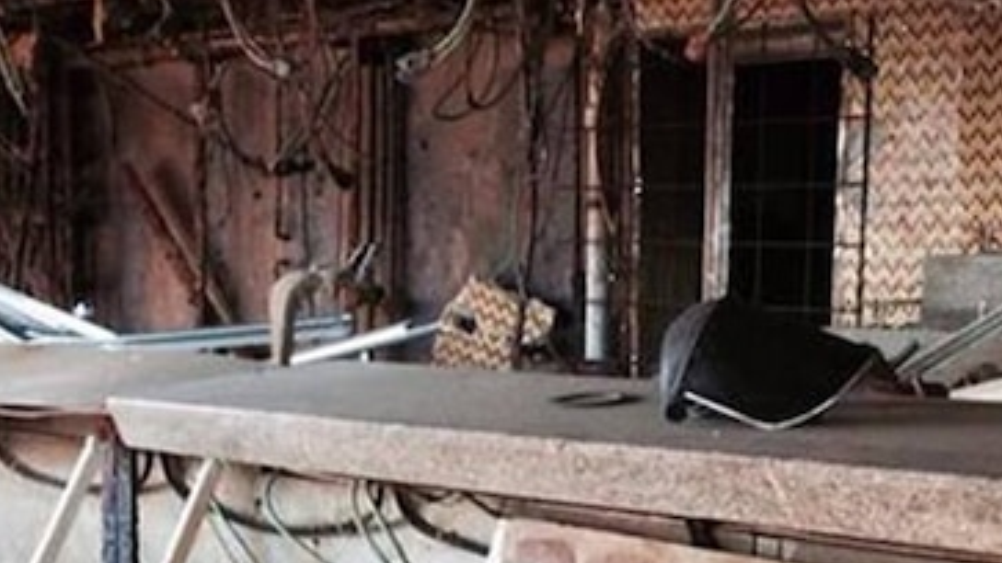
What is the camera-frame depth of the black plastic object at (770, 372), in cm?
233.8
